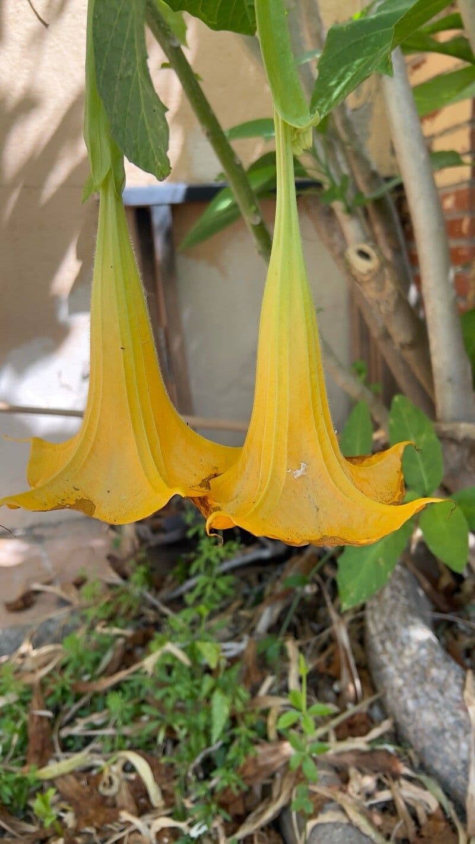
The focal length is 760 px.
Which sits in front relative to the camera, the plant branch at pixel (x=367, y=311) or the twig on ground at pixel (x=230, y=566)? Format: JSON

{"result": "plant branch"}

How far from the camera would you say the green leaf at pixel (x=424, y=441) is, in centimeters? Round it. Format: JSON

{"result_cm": 61}

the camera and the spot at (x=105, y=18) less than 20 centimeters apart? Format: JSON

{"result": false}

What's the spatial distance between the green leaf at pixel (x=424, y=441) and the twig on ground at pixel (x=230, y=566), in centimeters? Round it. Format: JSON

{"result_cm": 33}

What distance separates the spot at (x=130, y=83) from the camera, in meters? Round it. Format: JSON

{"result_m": 0.36}

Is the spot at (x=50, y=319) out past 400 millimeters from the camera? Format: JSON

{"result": true}

